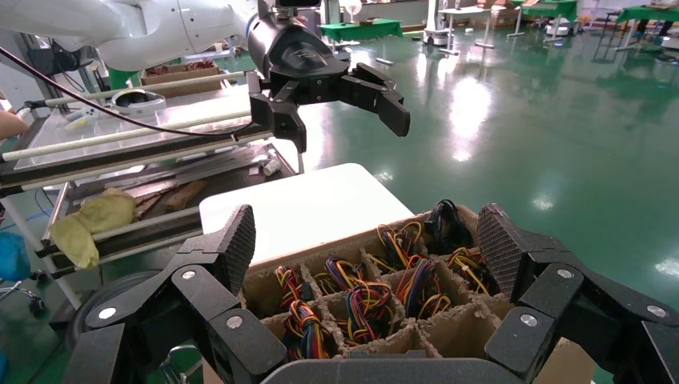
> Please tell me whether the spot at (466, 282) or the white table near (297, 208) is farther from the camera.
The white table near (297, 208).
> Check which of the spot at (464, 62) and the cluttered cart near (120, 168) is farther from the camera.
The spot at (464, 62).
> Give me the depth of the spot at (32, 186). Report lengths in cm.
119 cm.
> Camera distance of the spot at (455, 132)? Report lengths in cm.
302 cm.
> Depth ordering question: the spot at (89, 187) in front of the spot at (416, 62) relative to the camera?
Yes.
> Is the camera more than 200 cm away from the spot at (497, 103)?
Yes.
> Measure the cluttered cart near (120, 168) to the white table near (297, 208), straight line. Report lengths in cm.
75 cm.
